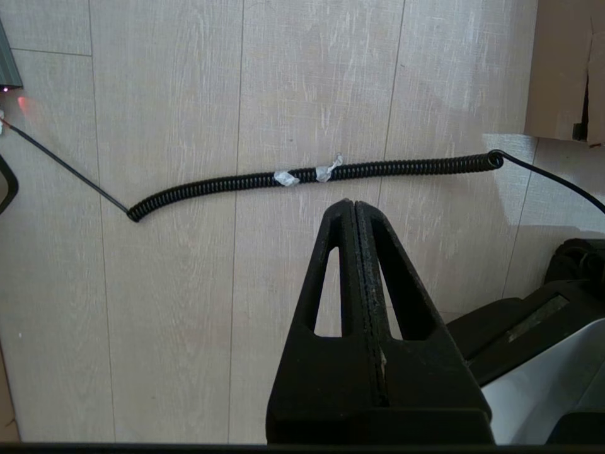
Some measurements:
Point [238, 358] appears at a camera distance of 65.9 cm.
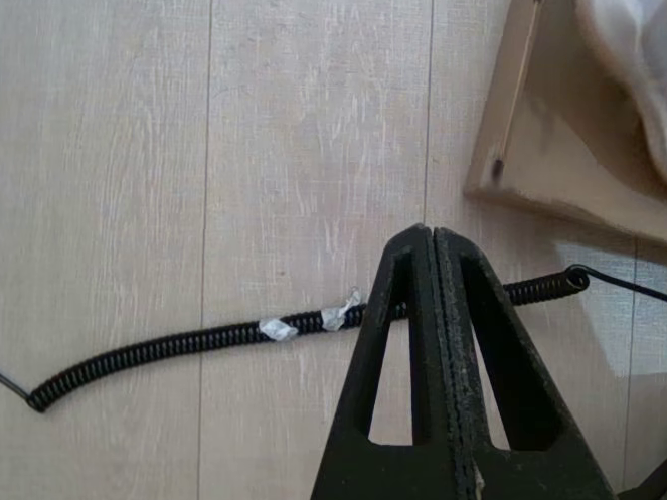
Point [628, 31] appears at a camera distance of 48.2 cm.
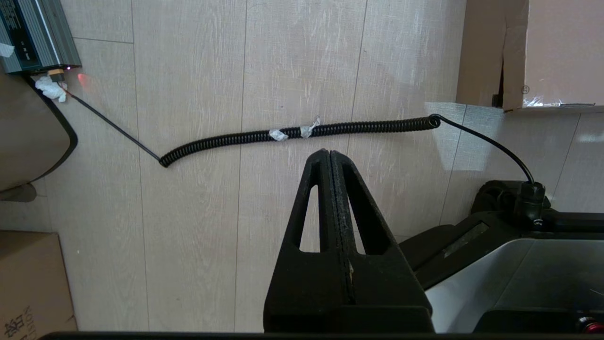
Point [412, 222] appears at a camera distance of 61.0 cm.
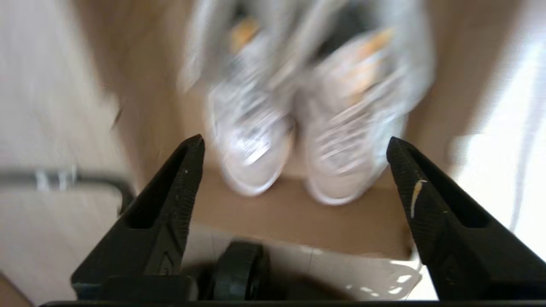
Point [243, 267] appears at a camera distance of 46.1 cm.
